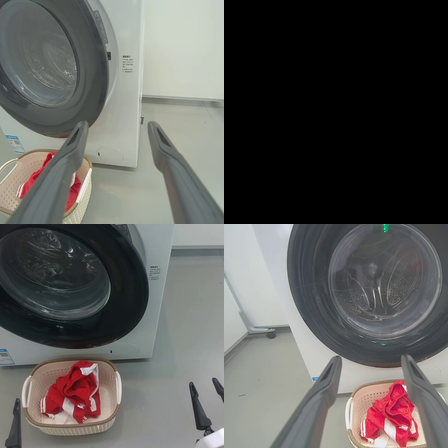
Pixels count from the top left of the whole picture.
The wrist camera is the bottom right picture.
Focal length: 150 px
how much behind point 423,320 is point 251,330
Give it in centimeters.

about 90.6 centimetres

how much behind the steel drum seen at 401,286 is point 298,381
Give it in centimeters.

about 37.3 centimetres

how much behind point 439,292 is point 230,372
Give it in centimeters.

about 59.6 centimetres

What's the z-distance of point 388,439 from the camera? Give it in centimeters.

about 43.5 centimetres

